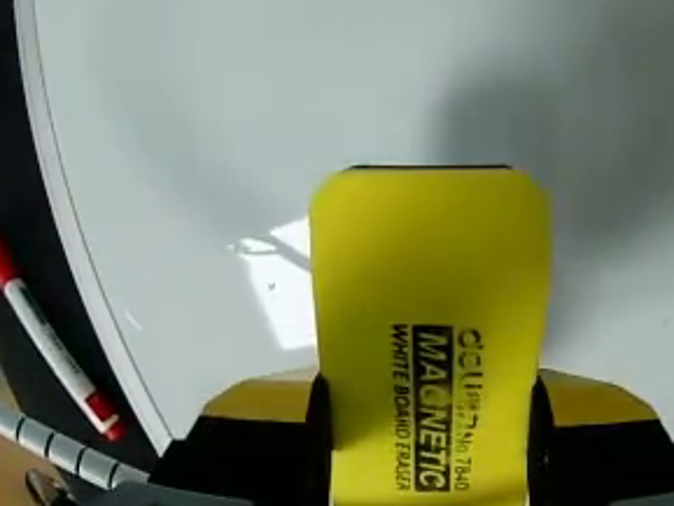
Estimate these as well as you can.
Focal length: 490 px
Operator: What's the z-distance of the eraser at (x=430, y=364) from the camera? Reply in plain English.
Robot: The distance from the camera to the eraser at (x=430, y=364) comes out to 9.9 centimetres.
Operator: What's the z-distance of the spot at pixel (x=143, y=311) from the camera? Reply in plain English.
Robot: The distance from the camera to the spot at pixel (x=143, y=311) comes out to 22.5 centimetres.
Operator: What's the z-distance of the spot at pixel (x=127, y=50) from the camera? Reply in plain English.
Robot: The distance from the camera to the spot at pixel (x=127, y=50) comes out to 19.5 centimetres.
